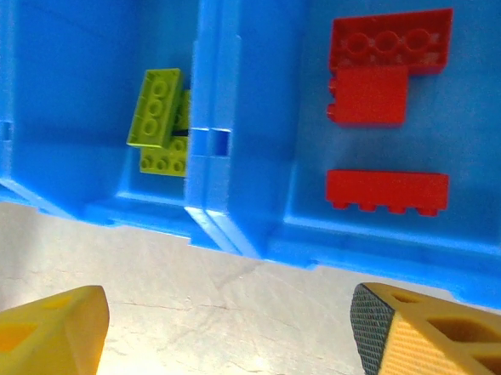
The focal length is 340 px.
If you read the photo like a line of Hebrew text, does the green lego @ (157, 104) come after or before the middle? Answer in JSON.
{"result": "after"}

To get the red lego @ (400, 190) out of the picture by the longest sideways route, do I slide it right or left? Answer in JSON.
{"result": "left"}

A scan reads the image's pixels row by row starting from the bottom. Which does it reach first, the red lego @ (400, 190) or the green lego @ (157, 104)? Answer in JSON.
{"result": "the red lego"}

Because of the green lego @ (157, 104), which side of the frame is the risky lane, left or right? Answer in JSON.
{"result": "left"}

